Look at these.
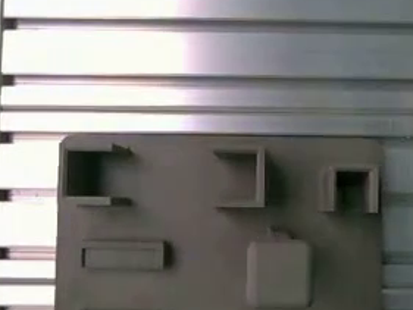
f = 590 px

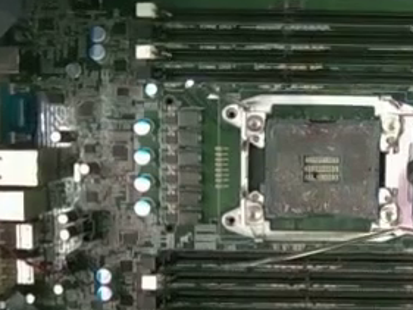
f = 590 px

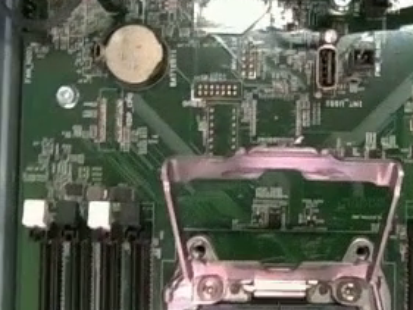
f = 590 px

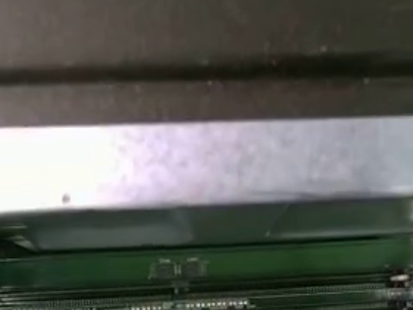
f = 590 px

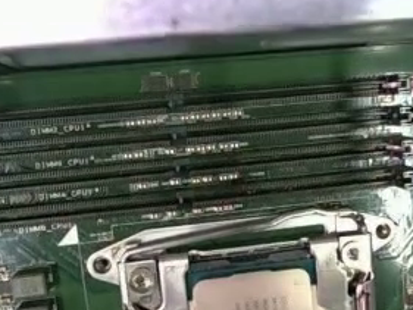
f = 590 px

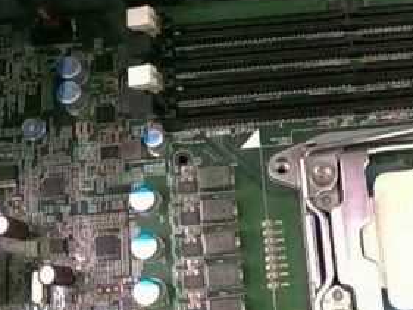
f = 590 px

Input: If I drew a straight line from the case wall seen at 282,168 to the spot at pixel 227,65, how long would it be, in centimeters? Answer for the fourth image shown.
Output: Looks like 0.9 cm.
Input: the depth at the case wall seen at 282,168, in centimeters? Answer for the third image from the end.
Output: Depth: 4.5 cm.
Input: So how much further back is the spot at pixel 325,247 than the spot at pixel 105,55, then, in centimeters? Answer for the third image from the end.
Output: 14.2 cm more distance.
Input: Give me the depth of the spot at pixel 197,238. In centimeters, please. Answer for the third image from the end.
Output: Depth: 18.2 cm.
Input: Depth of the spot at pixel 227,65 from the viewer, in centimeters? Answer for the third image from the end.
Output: Close to 4.5 cm.
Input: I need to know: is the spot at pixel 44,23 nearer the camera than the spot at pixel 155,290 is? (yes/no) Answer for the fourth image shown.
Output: Yes.
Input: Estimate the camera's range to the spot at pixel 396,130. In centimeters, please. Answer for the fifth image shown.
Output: The depth is 18.7 cm.
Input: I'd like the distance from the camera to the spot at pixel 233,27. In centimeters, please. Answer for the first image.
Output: Somewhere near 41.1 cm.
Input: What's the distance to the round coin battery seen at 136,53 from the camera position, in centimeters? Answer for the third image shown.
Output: 20.2 cm.
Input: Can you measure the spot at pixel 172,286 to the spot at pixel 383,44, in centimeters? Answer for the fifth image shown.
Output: approx 10.4 cm
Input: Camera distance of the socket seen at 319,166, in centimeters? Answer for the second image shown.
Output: The camera is 29.7 cm from the socket seen at 319,166.
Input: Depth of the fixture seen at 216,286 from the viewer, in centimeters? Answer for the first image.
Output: About 39.1 cm from the camera.
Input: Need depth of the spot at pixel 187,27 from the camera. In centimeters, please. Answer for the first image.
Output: About 41.5 cm from the camera.
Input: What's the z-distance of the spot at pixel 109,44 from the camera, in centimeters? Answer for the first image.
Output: 42.1 cm.
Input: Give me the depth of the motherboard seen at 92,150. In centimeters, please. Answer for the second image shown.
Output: Maybe 31.2 cm.
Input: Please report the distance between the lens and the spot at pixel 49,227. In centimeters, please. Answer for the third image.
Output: I'd estimate 19.7 cm.
